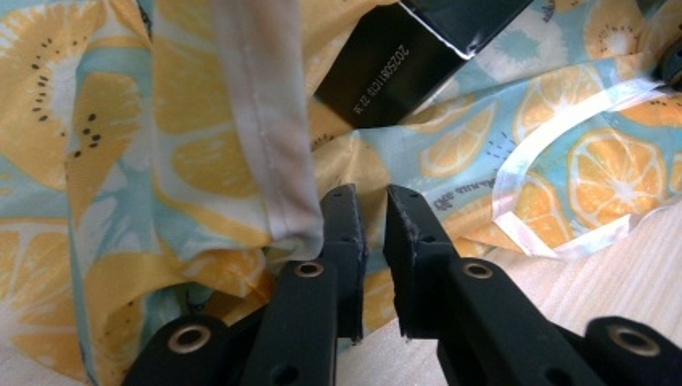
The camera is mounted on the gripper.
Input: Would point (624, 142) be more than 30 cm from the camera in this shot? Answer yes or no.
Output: no
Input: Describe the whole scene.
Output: A blue and yellow fabric printed with citrus slices and other fruit, edged with pale trim, is bunched up on a light wood-look surface. A dark box with small pale printed characters sits on the fabric near the top. The black jaws of a gripper extend in from the bottom of the view.
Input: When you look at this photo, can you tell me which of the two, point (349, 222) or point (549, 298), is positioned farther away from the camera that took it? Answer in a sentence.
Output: Of point (349, 222) and point (549, 298), the camera is farther from point (549, 298).
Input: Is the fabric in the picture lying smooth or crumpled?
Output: It is crumpled, with loose folds and raised edges.
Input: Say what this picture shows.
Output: A black two-jawed gripper reaches toward a fruit-patterned cloth with a dark box resting on it.
